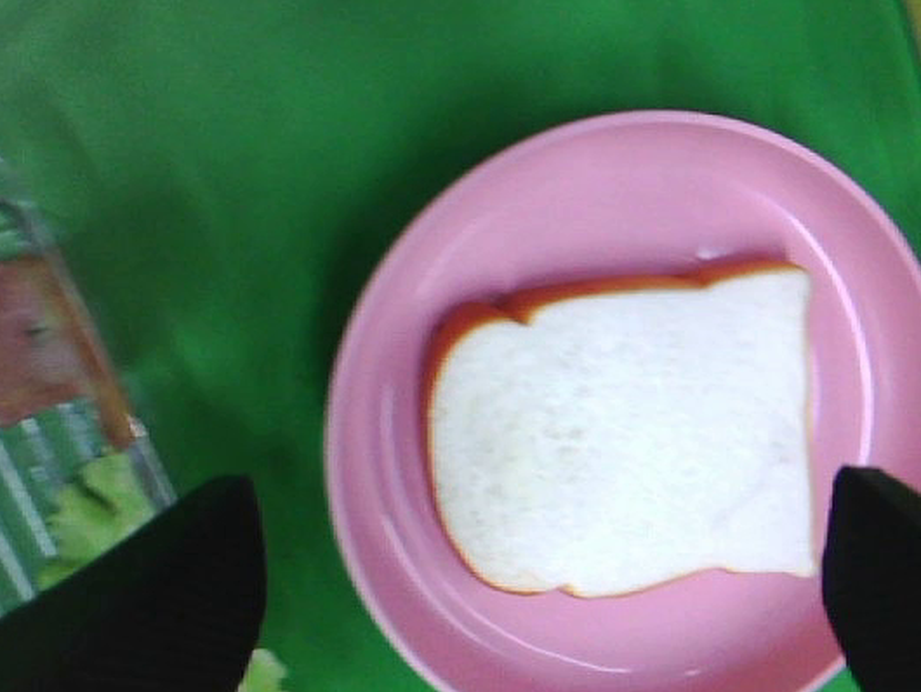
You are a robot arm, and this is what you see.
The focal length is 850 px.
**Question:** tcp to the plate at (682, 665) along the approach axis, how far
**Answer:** 138 millimetres

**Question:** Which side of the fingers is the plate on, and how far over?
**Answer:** 51 millimetres to the right

